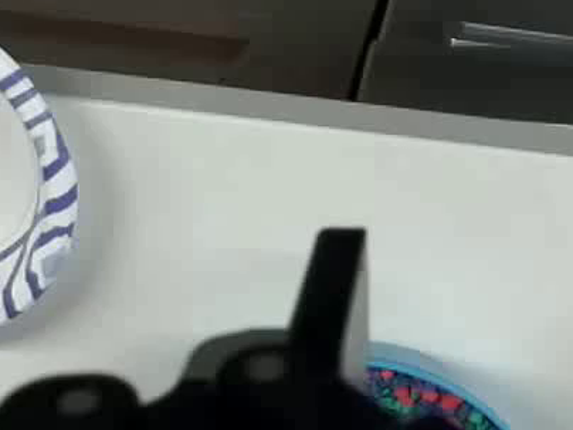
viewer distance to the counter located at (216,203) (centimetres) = 46.6
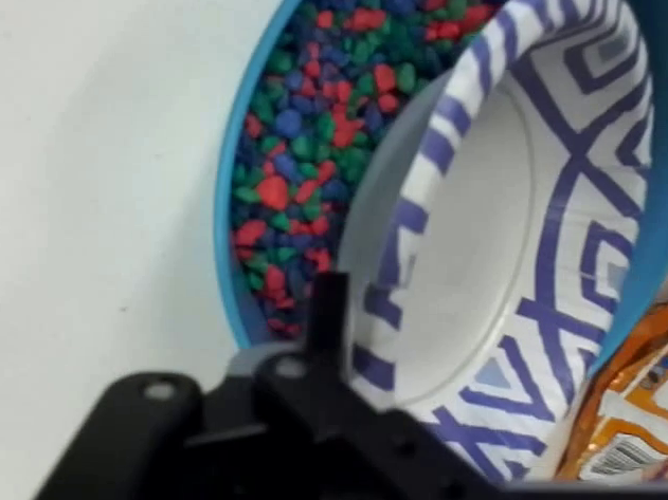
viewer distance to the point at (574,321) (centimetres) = 27.9
